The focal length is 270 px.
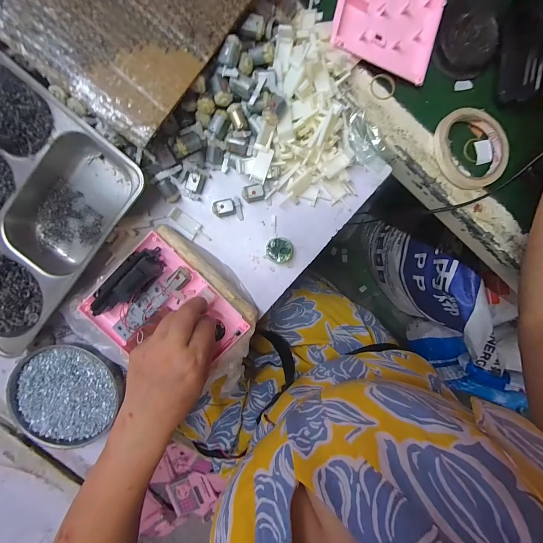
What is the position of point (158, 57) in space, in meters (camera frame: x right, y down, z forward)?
(-0.112, -0.212, 0.263)

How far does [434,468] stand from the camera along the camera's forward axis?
0.173 metres

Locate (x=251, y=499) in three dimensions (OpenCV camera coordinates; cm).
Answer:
(-1.7, 19.3, 22.5)

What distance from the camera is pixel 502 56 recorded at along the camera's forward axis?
0.329m

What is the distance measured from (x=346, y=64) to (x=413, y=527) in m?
0.415

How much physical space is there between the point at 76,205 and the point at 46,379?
23.0 cm

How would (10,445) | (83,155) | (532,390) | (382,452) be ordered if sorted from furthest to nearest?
(10,445) → (83,155) → (532,390) → (382,452)

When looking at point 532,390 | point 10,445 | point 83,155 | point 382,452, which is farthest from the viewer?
point 10,445

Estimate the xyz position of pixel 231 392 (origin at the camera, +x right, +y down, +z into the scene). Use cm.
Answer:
(-5.1, 15.3, 33.6)

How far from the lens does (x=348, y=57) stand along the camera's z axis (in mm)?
300

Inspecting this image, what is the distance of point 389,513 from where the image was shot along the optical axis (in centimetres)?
16.4

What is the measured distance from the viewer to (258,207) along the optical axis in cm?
34.8

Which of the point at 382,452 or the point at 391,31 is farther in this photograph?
the point at 391,31

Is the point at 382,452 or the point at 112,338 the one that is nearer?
the point at 382,452

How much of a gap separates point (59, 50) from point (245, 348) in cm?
36.1

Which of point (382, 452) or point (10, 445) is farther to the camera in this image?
point (10, 445)

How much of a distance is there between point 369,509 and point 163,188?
35.5 centimetres

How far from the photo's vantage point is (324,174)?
0.321 m

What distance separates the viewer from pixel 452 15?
31.7cm

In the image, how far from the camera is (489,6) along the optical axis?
12.27 inches

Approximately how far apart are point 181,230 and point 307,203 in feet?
0.555

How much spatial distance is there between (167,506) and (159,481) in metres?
0.105

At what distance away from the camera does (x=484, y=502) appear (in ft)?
0.498
